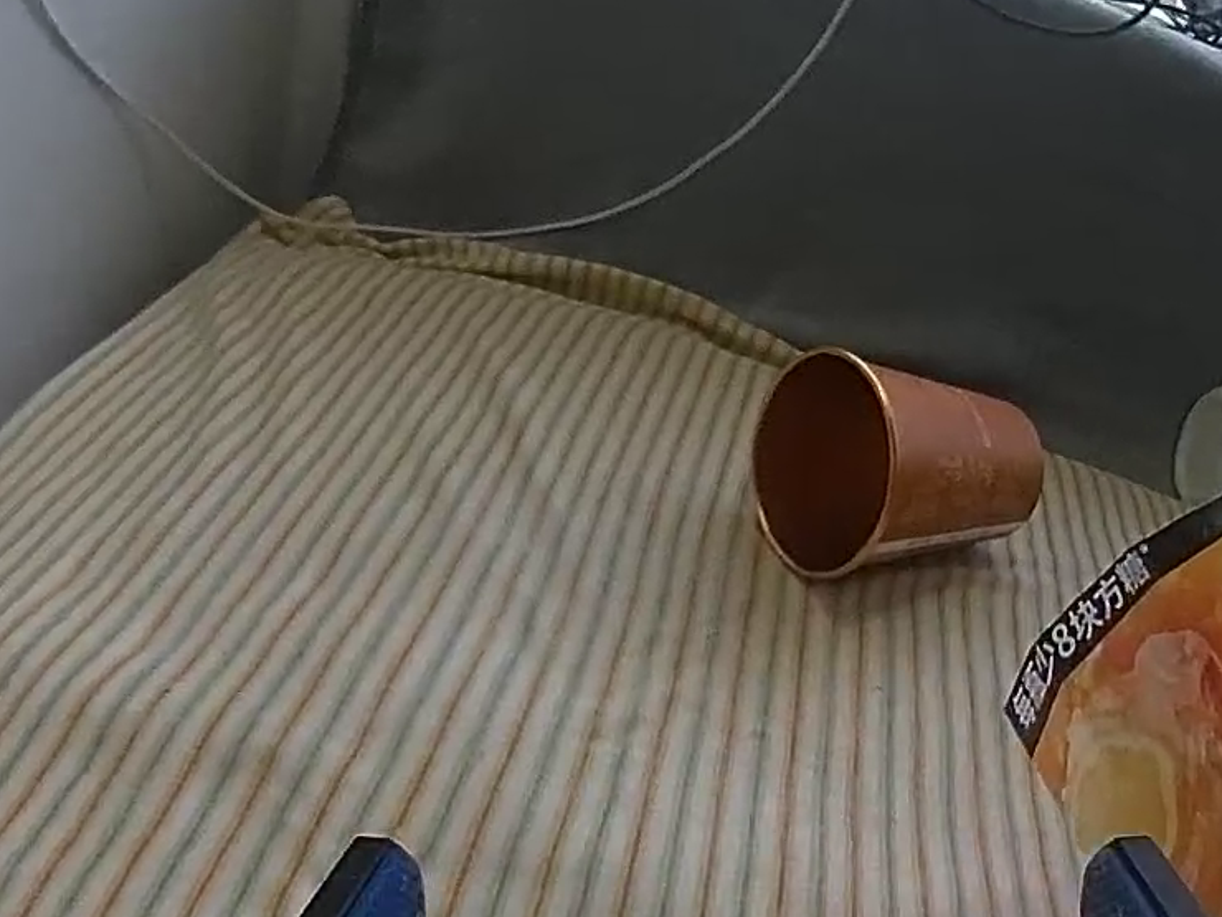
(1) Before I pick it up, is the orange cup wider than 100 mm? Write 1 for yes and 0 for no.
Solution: 0
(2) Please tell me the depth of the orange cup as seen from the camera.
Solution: 305 mm
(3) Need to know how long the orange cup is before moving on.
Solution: 96 mm
